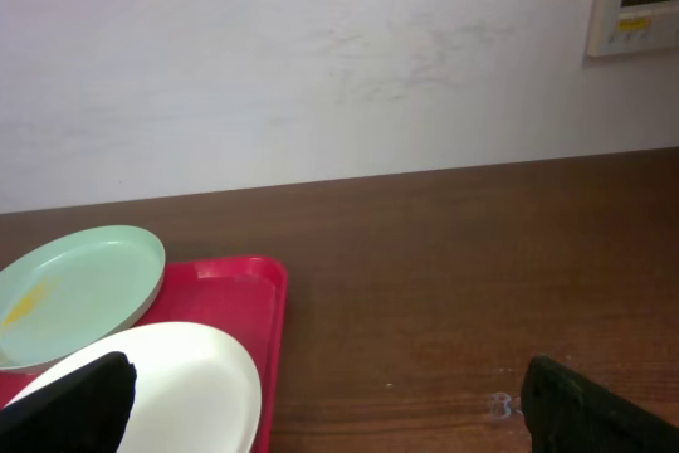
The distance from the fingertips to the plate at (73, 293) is 415 millimetres.
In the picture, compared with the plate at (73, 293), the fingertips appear lower.
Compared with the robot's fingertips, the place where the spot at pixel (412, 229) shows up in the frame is higher.
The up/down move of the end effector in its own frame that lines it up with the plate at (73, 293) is 166 millimetres down.
